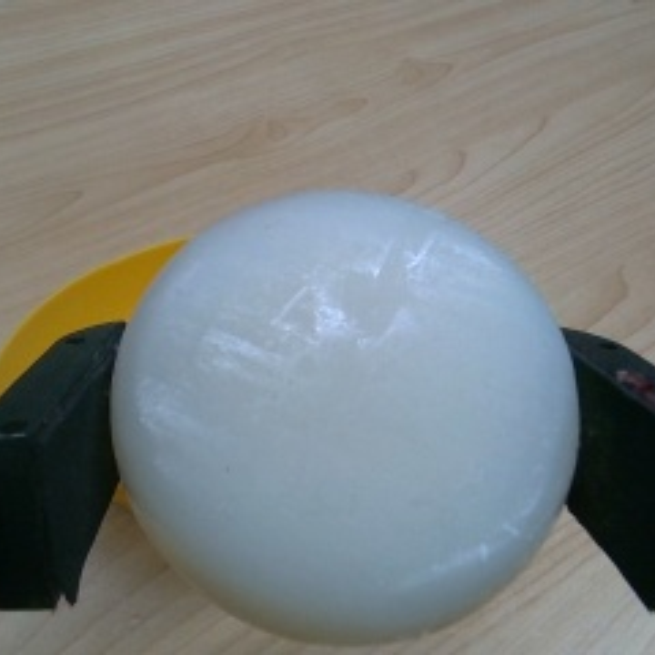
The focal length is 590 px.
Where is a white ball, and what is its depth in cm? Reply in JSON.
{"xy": [347, 402], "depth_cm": 7.4}
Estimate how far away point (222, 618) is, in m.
0.18
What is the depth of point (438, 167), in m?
0.30
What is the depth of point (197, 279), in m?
0.08
